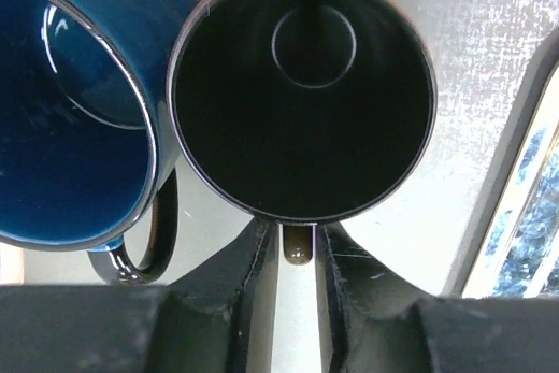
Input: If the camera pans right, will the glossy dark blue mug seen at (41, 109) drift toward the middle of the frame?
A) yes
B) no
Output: B)
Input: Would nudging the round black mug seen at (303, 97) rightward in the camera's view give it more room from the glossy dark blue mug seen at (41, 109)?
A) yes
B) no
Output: A)
